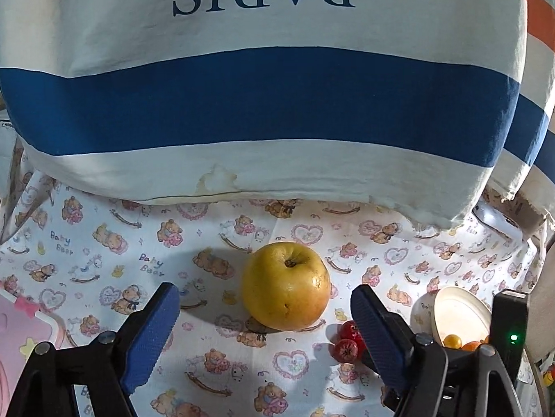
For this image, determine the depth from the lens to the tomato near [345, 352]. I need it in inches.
8.4
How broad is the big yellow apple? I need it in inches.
3.2
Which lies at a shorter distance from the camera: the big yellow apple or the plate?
big yellow apple
